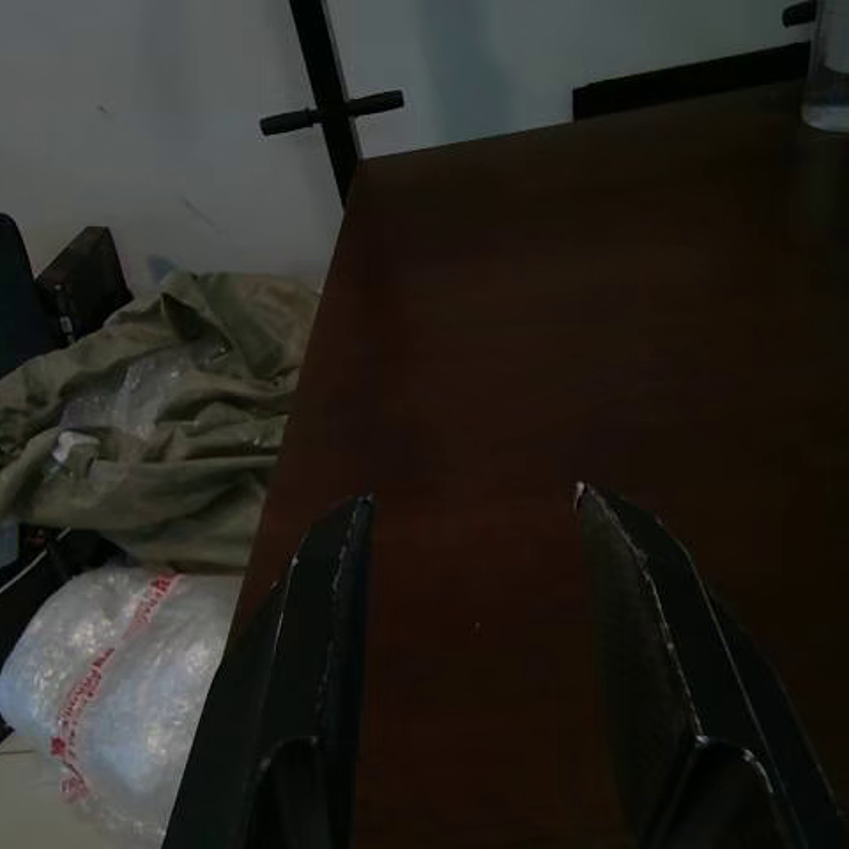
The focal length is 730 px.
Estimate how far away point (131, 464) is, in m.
0.869
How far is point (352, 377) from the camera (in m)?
0.432
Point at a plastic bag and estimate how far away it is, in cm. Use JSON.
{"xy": [103, 681], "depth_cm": 84.1}
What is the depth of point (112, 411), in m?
0.991
